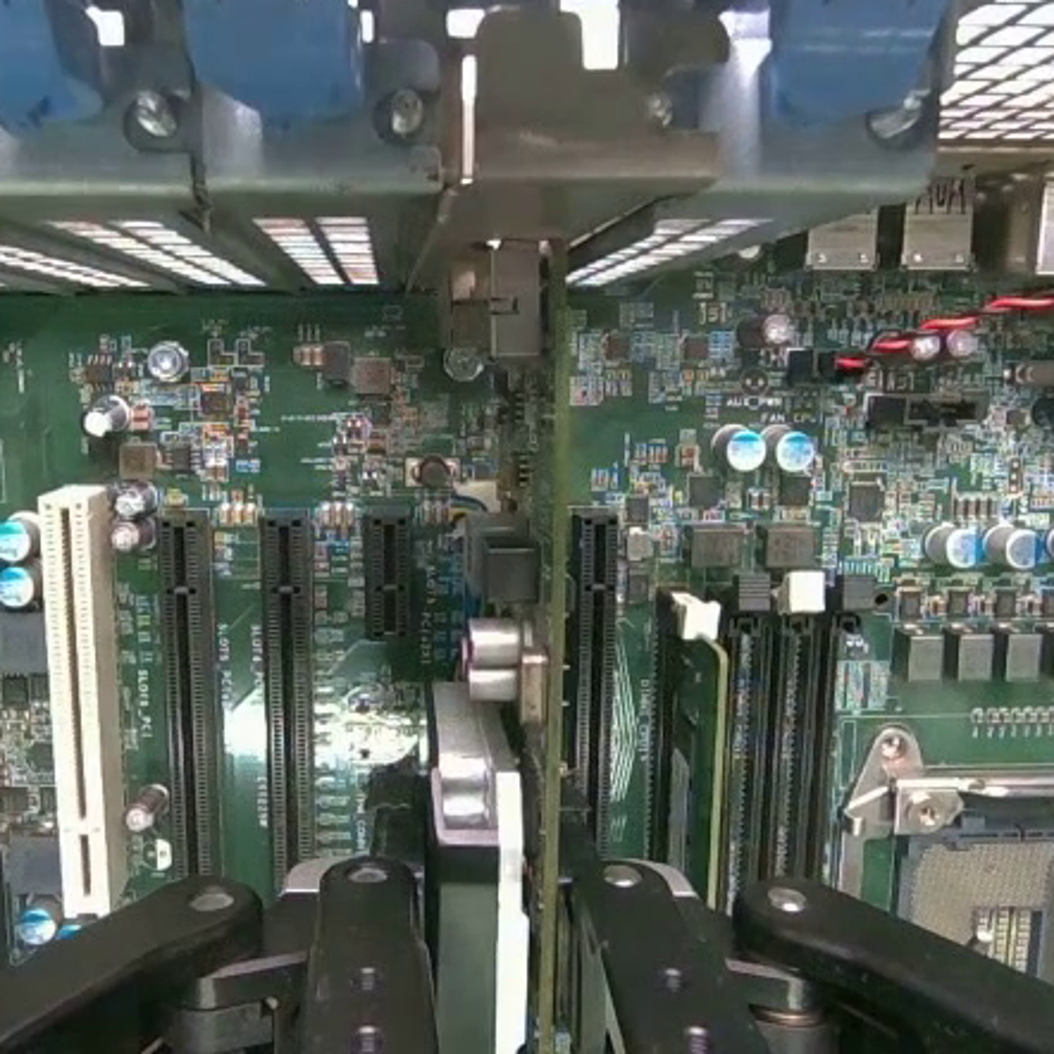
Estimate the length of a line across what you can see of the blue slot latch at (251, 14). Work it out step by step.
Physical size ≈ 1.1 cm
Edges: (186, 21), (348, 6)
Size in the image = √((348 - 186)² + (21 - 6)²) = 163 px
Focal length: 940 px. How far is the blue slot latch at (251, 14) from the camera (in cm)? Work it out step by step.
Distance = focal length · physical size / size in the image = 940 · 1.1 / 163 = 6.3 cm
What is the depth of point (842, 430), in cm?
19.2
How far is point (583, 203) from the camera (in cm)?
8.8
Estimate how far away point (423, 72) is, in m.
0.08
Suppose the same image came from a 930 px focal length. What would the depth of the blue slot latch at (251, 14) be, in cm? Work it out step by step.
Distance = focal length · physical size / size in the image = 930 · 1.1 / 163 = 6.3 cm
